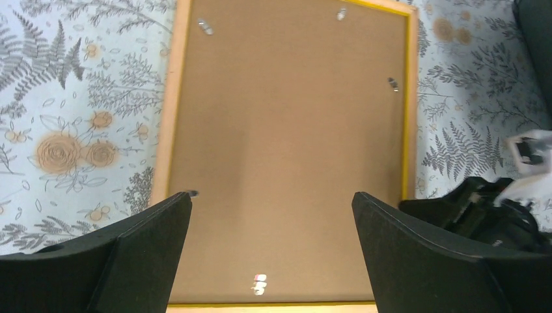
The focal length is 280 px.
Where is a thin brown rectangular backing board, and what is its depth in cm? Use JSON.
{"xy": [282, 139], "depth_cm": 35.3}
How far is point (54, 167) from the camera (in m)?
0.297
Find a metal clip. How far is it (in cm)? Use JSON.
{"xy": [204, 25], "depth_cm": 35.0}
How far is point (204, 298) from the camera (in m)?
0.319
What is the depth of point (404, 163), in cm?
39.7
